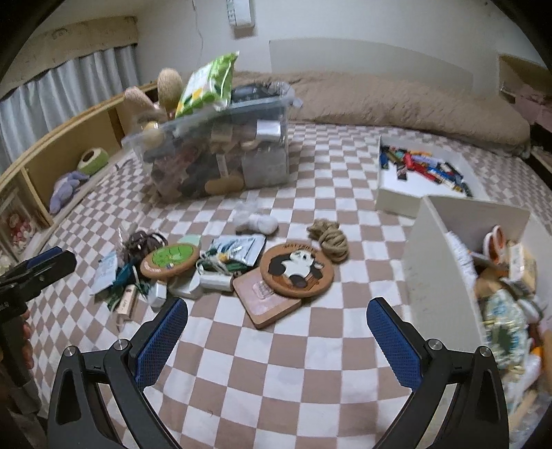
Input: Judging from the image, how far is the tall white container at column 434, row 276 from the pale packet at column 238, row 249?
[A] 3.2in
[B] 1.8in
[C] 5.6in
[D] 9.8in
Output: [D]
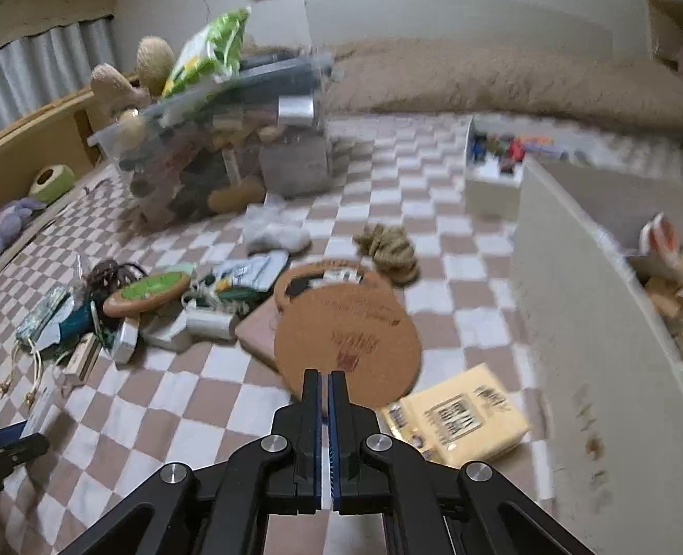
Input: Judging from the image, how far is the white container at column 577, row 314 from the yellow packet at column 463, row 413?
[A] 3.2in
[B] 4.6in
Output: [A]
